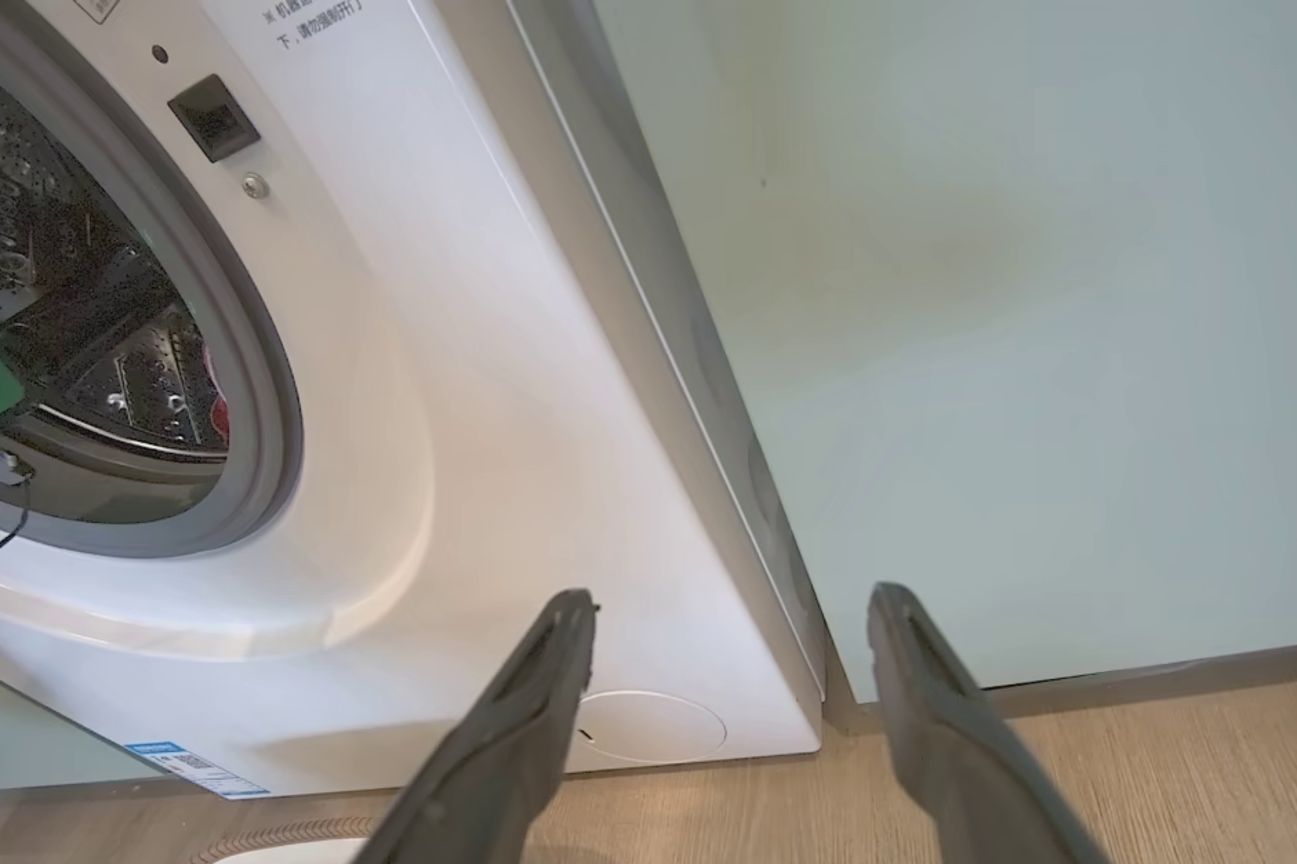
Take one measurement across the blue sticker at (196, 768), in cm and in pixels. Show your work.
Real span ≈ 11.7 cm
Edge pixels: (141, 742), (257, 798)
Apparent span = √((257 − 141)² + (798 − 742)²) = 129 px
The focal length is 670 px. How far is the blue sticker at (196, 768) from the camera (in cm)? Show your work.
Distance from the camera = focal length × real span / apparent span = 670 × 11.7 / 129 = 60.8 cm
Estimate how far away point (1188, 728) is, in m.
0.445
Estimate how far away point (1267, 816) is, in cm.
39.4
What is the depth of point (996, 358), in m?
0.251
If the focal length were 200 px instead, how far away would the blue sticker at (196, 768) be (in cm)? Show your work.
Distance from the camera = focal length × real span / apparent span = 200 × 11.7 / 129 = 18.1 cm
